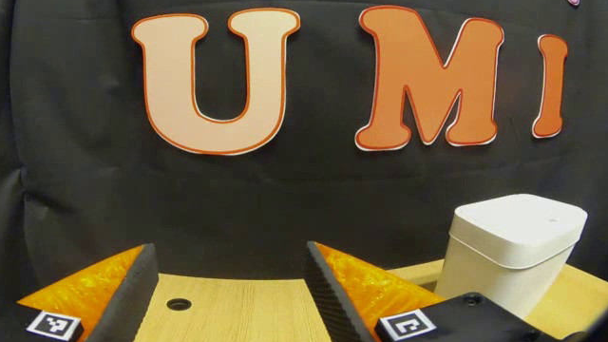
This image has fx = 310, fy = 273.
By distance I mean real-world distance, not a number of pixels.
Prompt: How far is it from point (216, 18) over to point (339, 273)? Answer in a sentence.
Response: That's roughly 56.4 centimetres.

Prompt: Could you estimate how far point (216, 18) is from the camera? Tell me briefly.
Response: Looks like 50.1 centimetres.

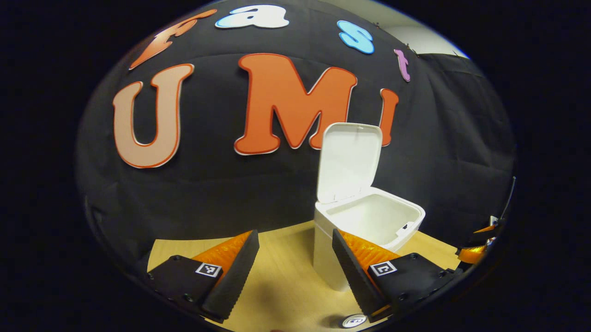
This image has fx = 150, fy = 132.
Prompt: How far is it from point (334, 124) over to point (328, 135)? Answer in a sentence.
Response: That's roughly 2.8 centimetres.

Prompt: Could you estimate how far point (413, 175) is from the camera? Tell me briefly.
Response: Looks like 74.3 centimetres.

